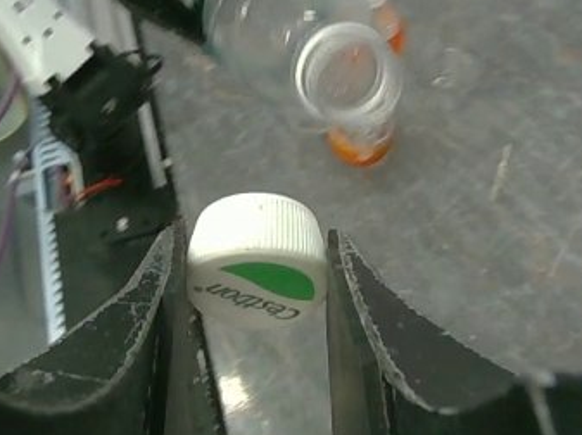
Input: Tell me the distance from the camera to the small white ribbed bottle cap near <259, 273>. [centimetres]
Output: It's about 13.1 centimeters away.
